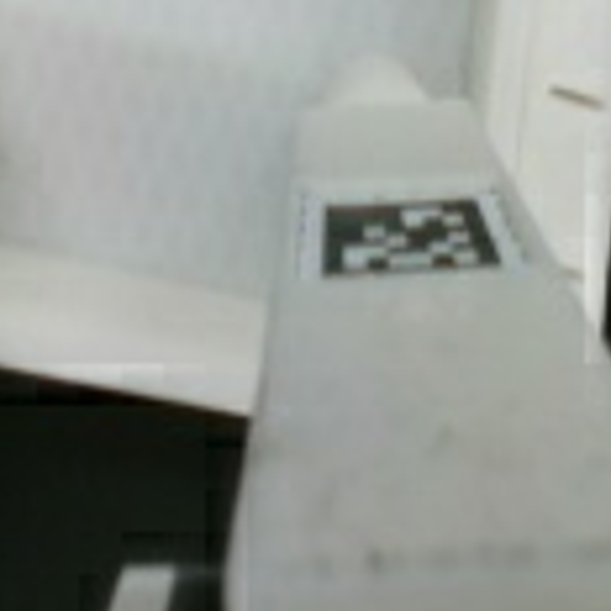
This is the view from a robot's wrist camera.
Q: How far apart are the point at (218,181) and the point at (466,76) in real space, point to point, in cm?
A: Around 5.7 centimeters.
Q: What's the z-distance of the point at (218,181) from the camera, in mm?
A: Approximately 186 millimeters.
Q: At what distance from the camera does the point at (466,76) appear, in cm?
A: Approximately 18.0 centimeters.
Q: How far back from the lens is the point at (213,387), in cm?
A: 16.5 centimeters, roughly.
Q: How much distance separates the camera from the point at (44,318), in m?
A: 0.166 meters from the camera.
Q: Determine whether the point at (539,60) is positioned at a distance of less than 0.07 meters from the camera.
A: No
